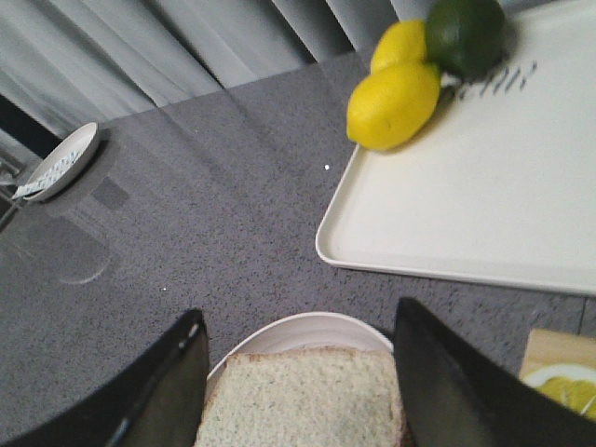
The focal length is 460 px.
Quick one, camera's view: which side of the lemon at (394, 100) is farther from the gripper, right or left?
right
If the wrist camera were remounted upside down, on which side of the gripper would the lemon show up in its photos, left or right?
left
